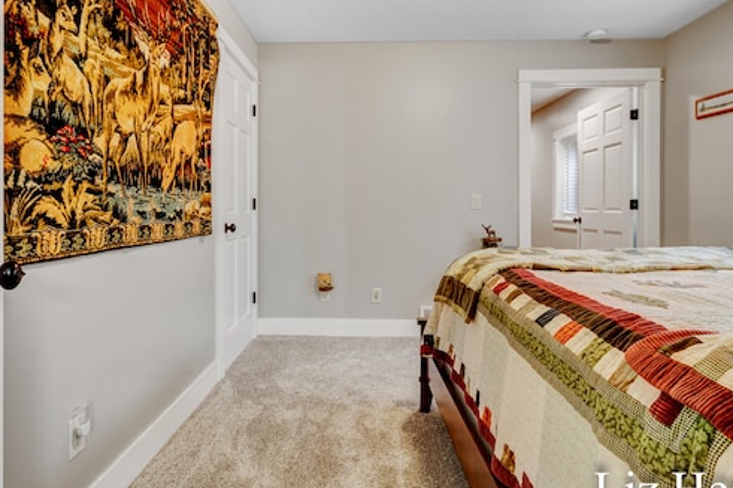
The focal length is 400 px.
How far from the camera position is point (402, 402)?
2137 millimetres

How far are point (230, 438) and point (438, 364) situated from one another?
96 centimetres

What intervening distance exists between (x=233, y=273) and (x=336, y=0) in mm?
1895

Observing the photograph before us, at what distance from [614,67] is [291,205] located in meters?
2.74

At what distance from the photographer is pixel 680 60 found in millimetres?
2988

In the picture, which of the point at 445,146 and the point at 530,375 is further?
the point at 445,146

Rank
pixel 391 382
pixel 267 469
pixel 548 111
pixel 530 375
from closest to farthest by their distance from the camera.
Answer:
pixel 530 375, pixel 267 469, pixel 391 382, pixel 548 111

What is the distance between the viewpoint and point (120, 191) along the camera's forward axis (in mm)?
1351

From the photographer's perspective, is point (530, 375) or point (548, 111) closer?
point (530, 375)

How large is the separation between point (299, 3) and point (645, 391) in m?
2.71

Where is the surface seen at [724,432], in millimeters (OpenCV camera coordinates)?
(396, 206, 481)

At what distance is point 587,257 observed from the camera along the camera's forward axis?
155 cm

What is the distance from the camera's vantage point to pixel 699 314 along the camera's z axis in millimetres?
792

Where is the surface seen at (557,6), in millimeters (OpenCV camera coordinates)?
(1235, -1553, 2578)

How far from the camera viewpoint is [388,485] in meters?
1.50

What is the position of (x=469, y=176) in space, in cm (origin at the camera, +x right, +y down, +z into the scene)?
(81, -55, 321)

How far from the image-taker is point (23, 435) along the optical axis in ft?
3.36

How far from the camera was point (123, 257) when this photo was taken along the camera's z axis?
1.41 m

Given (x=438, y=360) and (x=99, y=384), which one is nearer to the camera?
(x=99, y=384)

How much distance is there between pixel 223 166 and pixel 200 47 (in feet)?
2.18

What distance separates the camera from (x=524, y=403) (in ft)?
3.01

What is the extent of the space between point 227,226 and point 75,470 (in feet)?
4.95

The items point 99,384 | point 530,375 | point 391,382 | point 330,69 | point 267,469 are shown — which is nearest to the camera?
point 530,375
